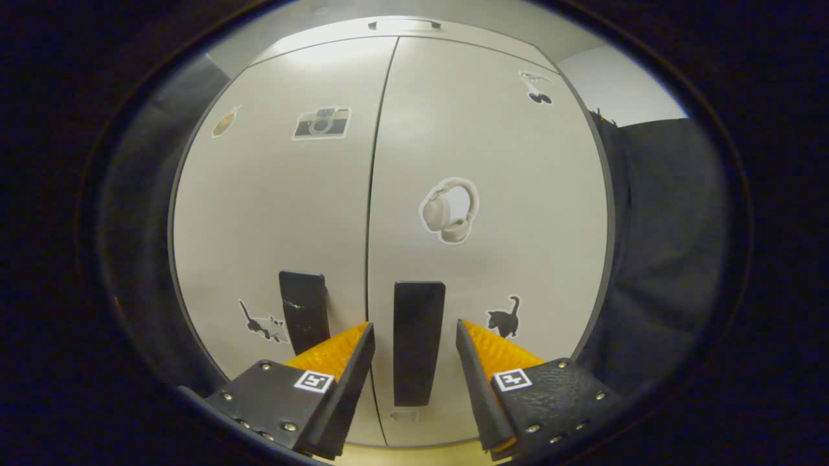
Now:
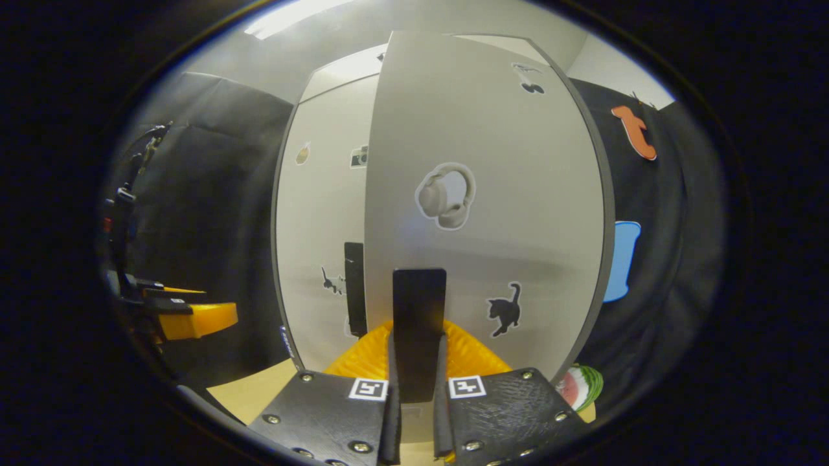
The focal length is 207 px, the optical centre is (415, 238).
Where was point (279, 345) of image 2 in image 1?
[216, 370]
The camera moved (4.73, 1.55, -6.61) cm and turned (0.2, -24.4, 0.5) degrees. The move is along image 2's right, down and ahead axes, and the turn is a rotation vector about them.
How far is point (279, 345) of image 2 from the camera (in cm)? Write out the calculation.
Match in image 1: (216, 370)
Lens distortion: too large to triangulate
Depth by eye ≈ 51.0 cm
